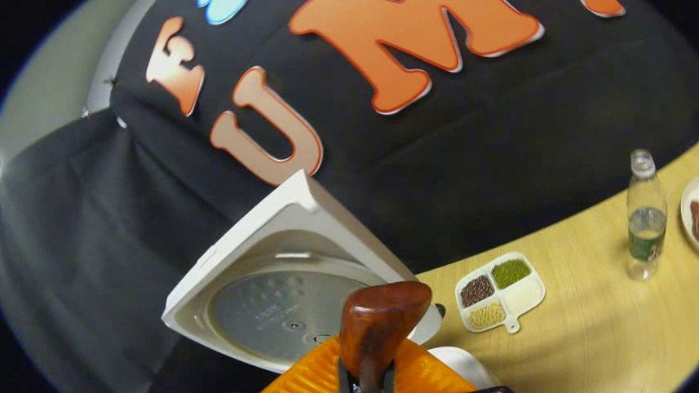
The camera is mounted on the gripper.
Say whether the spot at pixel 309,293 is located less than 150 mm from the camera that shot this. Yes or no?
No
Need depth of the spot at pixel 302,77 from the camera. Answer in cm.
Approximately 44.0 cm.
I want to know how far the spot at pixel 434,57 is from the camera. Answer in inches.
It's roughly 14.4 in from the lens.
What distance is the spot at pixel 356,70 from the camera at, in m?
0.412 m.
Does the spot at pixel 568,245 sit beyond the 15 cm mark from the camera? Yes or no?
Yes
